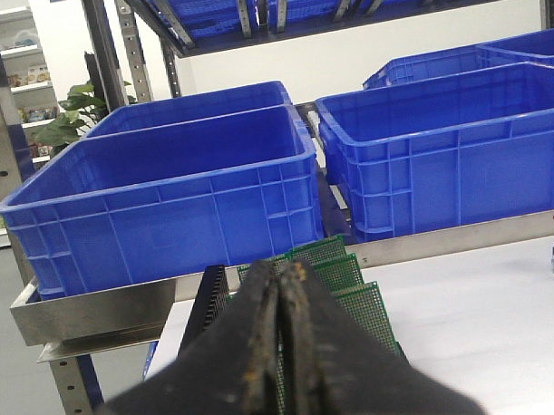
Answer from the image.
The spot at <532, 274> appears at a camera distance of 53cm.
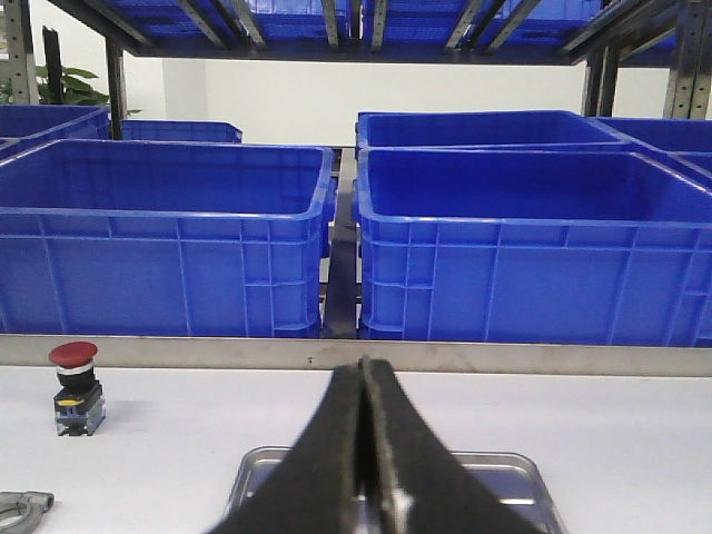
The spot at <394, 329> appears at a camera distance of 58cm.
